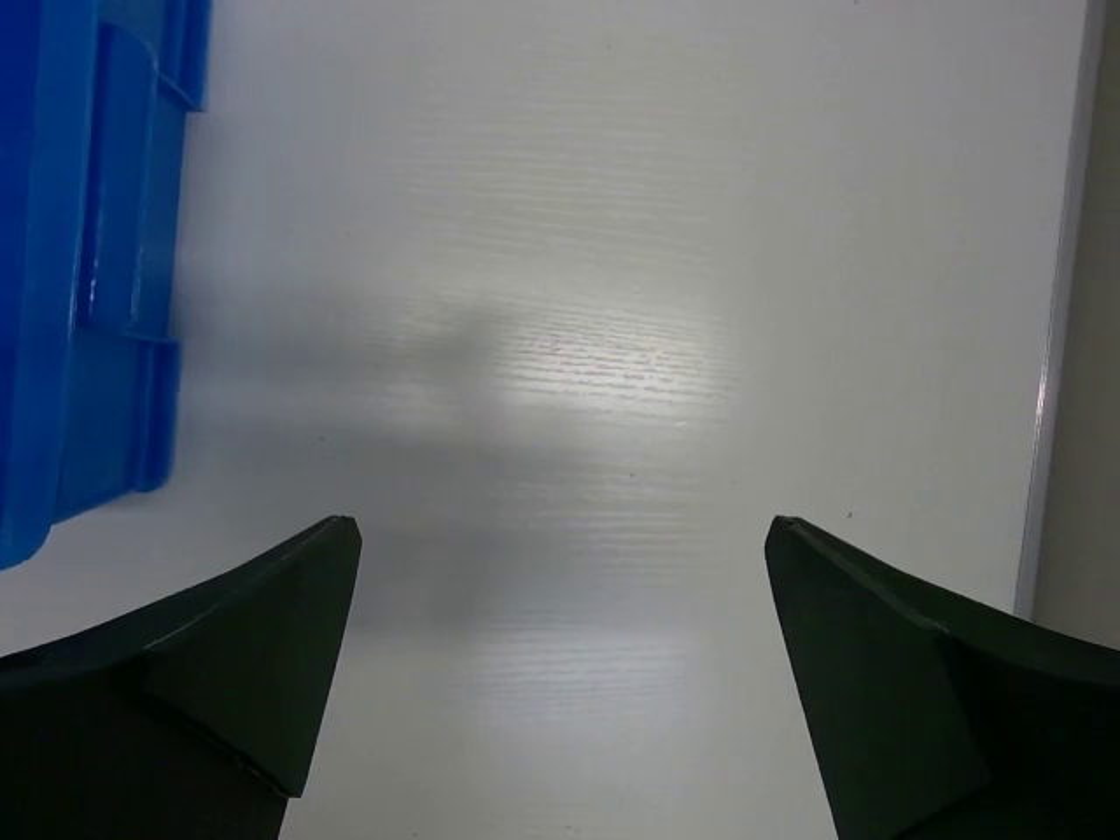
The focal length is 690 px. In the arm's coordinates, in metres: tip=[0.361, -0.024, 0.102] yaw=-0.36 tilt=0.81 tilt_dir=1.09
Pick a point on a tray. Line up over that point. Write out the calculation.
Tray: pixel (60, 263)
Going straight down, the gripper lands at: (524, 468)
Offset right in the picture: about -0.114 m
Offset up in the picture: about 0.060 m
Picture right, in the arm's axes = (cos(yaw), sin(yaw)) = (cos(-0.36), sin(-0.36)) = (0.936, -0.352)
Picture up, in the arm's axes = (-sin(yaw), cos(yaw)) = (0.352, 0.936)
Move = offset right * picture right + offset up * picture up = -0.114 * (0.936, -0.352) + 0.060 * (0.352, 0.936) = (-0.086, 0.096) m
Target = tip + move = (0.361, -0.024) + (-0.086, 0.096) = (0.275, 0.072) m
Distance to move = sqrt((-0.086)^2 + 0.096^2) = 0.129 m
Lined up to begin with (within 0.02 m)? 0.129 >= 0.02, so no
